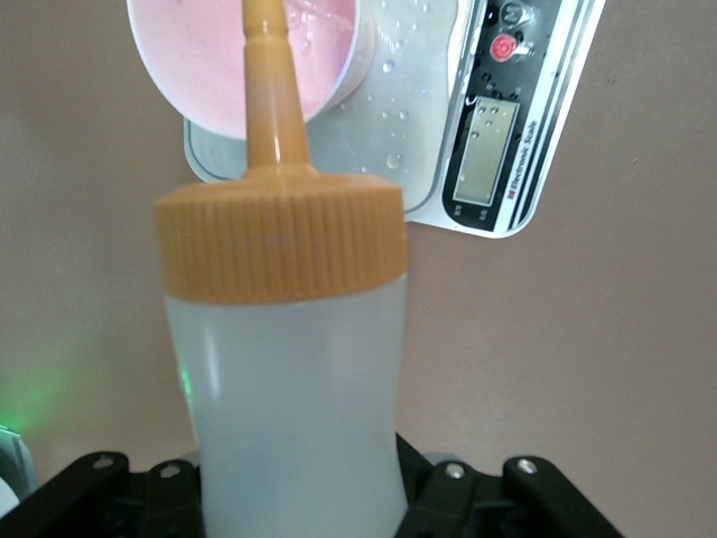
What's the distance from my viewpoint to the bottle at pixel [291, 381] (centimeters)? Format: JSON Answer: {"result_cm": 7.6}
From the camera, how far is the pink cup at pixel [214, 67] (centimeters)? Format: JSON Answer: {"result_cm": 16.9}
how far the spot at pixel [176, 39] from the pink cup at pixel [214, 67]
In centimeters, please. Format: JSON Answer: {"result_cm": 1.7}
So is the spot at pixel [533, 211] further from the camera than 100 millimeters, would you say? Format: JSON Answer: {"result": true}
